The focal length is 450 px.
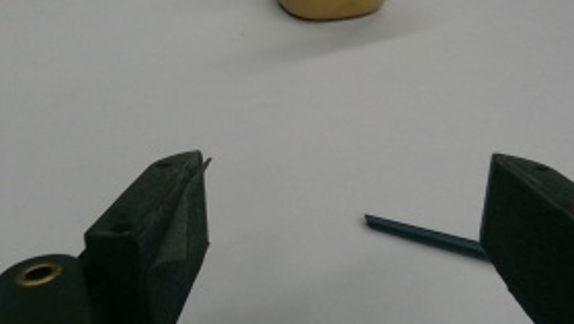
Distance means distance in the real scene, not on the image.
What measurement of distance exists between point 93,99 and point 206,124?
6.3 cm

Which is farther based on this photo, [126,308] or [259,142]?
[259,142]

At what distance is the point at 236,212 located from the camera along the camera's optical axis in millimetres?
195

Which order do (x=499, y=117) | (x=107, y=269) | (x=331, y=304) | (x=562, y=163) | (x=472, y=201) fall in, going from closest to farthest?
(x=107, y=269) → (x=331, y=304) → (x=472, y=201) → (x=562, y=163) → (x=499, y=117)

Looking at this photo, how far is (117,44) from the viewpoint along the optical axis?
0.909 feet

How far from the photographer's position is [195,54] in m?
0.28

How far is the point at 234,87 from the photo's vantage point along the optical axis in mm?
255

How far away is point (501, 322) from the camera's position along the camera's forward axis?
0.549 feet

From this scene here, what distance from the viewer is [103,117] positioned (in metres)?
0.23

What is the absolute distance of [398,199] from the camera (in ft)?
0.68

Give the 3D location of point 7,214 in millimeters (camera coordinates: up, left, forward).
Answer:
(-21, 115, 185)

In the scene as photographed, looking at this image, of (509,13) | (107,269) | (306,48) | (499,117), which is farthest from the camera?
(509,13)

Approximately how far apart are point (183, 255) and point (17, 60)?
23.0 cm

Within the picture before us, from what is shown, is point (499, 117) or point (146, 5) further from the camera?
point (146, 5)

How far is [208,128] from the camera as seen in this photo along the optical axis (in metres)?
0.23

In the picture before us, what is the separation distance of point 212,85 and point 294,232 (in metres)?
0.11

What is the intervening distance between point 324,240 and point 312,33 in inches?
6.49

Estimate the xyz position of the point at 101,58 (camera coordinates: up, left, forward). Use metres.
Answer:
(0.061, 0.109, 0.266)

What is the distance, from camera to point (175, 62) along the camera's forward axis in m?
0.27

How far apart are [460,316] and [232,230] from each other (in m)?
0.10

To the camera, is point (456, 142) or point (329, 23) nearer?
point (456, 142)

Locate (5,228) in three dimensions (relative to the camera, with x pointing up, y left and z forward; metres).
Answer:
(-0.027, 0.113, 0.181)

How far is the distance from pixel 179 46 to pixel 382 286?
0.19m
